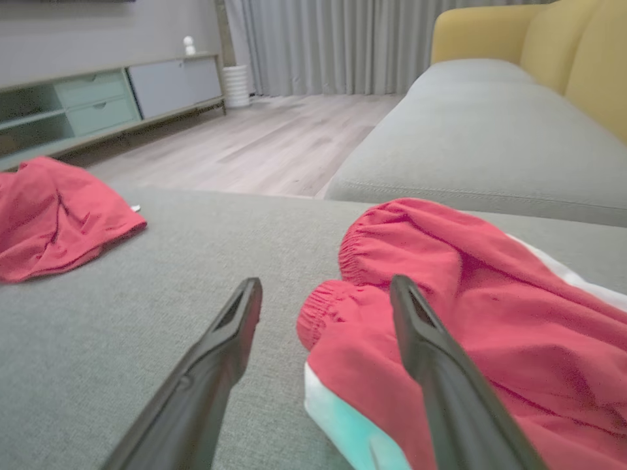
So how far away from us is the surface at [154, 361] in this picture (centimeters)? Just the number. 19.9
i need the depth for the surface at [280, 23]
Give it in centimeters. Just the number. 349.0
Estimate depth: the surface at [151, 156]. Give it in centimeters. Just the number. 207.4
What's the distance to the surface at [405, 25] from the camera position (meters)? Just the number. 3.096
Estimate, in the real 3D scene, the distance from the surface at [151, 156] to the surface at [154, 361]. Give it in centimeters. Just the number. 216.2
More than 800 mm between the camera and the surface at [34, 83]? yes
